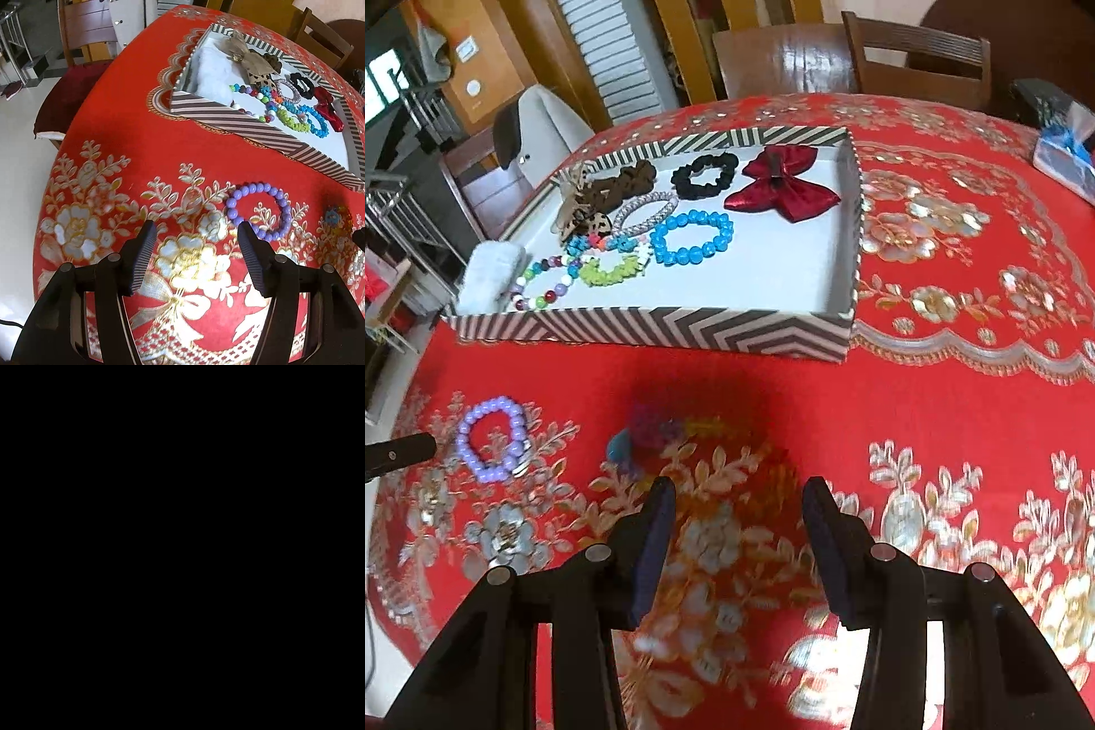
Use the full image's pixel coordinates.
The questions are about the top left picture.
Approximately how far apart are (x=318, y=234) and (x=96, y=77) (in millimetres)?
855

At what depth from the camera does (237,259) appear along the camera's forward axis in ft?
0.467

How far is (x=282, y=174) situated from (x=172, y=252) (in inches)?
5.74

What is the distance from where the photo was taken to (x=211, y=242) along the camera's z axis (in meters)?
0.144

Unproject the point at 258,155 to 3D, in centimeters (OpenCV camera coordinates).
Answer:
(8.4, -3.1, 17.8)

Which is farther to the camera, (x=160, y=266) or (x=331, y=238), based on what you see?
(x=331, y=238)

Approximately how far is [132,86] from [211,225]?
183mm

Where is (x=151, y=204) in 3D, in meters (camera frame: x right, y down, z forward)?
(-0.027, 0.019, 0.148)

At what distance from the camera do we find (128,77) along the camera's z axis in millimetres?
189

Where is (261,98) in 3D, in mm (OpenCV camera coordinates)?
(105, -116, 198)

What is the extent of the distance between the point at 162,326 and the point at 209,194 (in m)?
0.134

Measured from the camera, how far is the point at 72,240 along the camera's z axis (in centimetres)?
12.8

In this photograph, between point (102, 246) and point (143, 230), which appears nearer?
point (143, 230)

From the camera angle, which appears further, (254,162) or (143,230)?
(254,162)

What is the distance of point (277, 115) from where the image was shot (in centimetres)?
19.8

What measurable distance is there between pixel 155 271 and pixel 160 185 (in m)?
0.075

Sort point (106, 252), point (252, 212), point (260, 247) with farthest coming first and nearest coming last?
point (252, 212)
point (106, 252)
point (260, 247)

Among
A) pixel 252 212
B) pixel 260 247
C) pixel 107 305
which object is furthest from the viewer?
pixel 252 212

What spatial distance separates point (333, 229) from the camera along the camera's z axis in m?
0.165

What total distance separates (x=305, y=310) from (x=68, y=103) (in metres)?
0.856

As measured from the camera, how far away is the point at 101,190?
14.5 centimetres

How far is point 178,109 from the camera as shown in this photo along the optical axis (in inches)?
6.53

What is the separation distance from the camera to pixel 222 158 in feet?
0.556
